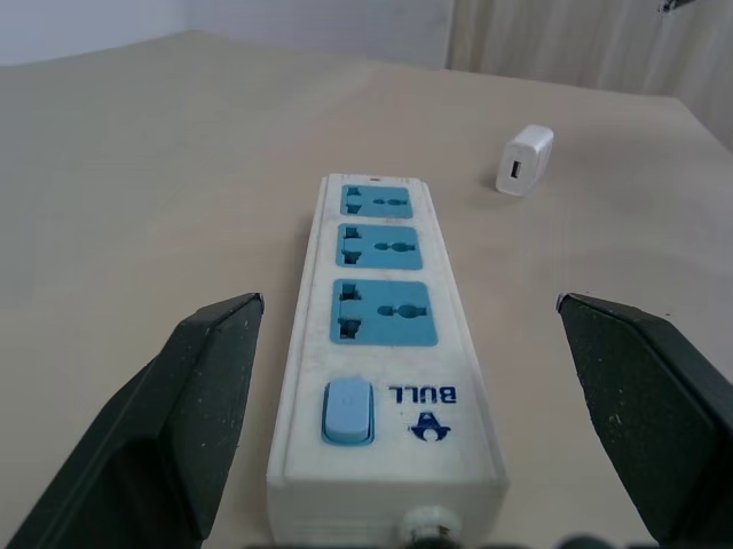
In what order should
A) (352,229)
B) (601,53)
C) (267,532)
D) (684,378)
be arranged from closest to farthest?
(684,378) → (267,532) → (352,229) → (601,53)

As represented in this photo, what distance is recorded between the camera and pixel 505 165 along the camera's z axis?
0.968 ft

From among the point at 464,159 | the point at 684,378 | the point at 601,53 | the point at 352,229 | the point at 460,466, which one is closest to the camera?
the point at 684,378

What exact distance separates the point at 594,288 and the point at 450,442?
0.498 feet

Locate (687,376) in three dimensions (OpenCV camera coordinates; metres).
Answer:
(0.046, 0.015, 0.065)

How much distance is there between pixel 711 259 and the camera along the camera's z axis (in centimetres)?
25.3

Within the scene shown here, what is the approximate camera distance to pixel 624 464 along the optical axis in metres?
0.08

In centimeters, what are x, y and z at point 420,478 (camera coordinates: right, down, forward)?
(1.2, 4.5, 10.0)

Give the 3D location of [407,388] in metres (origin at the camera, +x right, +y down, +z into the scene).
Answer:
(0.010, 0.030, 0.120)

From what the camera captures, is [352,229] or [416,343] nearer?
[416,343]

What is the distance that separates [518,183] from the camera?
11.69 inches

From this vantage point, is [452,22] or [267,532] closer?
[267,532]

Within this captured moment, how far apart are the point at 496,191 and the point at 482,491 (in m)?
0.24

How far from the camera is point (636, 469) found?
0.246 ft

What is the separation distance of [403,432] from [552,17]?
114.0 centimetres

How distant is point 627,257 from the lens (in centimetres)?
25.0

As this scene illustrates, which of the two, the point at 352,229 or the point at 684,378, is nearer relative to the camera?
the point at 684,378

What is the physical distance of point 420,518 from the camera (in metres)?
0.10

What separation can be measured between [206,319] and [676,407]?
0.07 m

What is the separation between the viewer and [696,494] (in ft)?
0.20

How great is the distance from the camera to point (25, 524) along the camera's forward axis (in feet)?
0.16

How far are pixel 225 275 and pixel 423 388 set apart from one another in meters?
0.14

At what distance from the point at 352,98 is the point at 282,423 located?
1.442 feet
